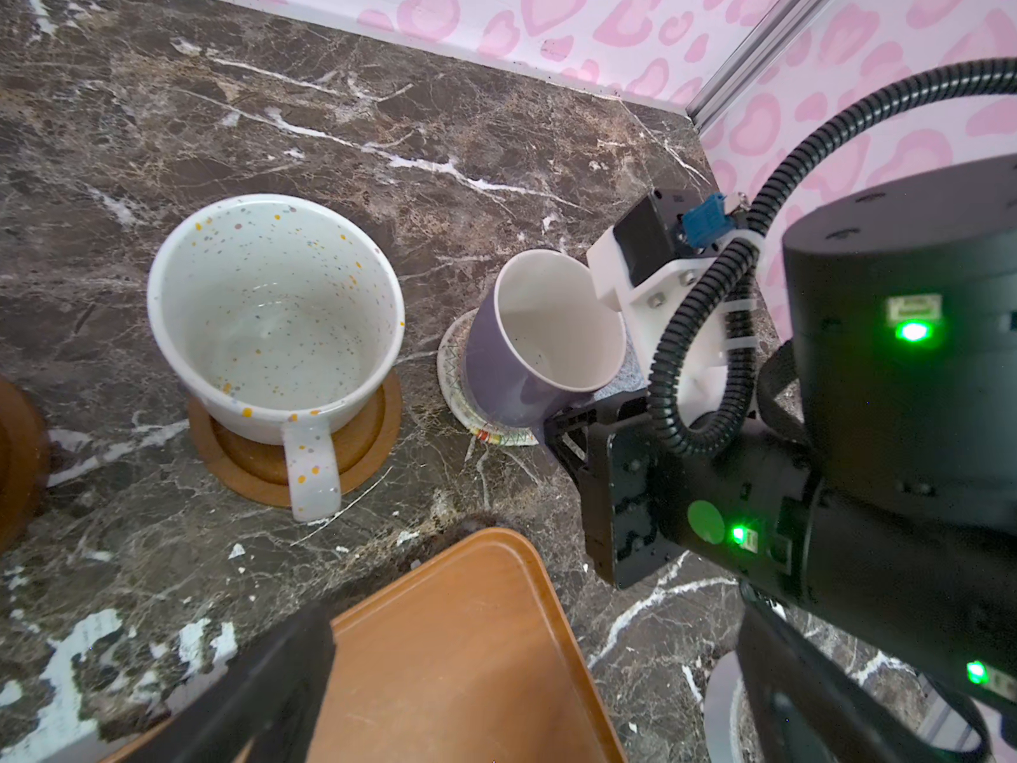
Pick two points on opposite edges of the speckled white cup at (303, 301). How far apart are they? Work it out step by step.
Physical size ≈ 9.1 cm
Edges: (204, 406), (367, 236)
Size in the image = √((367 - 204)² + (406 - 236)²) = 236 px
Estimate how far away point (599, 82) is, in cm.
53.9
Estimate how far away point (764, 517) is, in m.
0.139
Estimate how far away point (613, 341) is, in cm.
26.8
